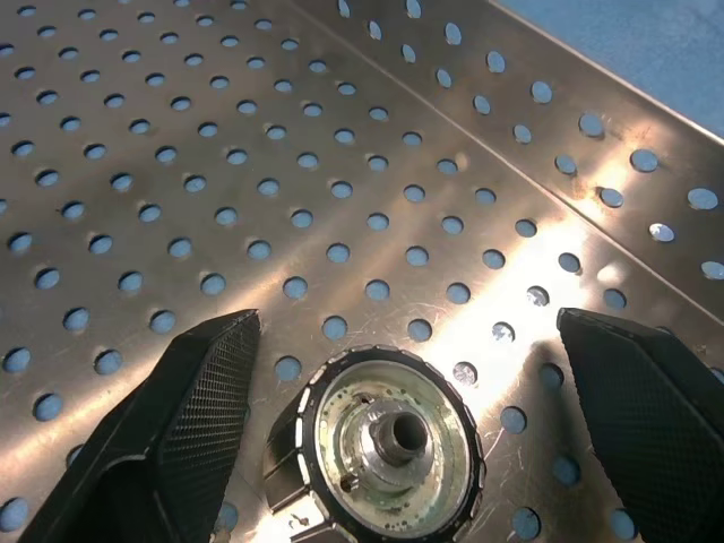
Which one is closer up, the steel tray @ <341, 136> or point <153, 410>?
point <153, 410>
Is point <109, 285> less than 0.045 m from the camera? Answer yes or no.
No
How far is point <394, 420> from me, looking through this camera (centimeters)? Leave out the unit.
8.0
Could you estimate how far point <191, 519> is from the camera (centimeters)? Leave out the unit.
6.7
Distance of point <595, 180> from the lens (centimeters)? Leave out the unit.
13.2
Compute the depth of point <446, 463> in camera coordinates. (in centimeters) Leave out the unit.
8.3
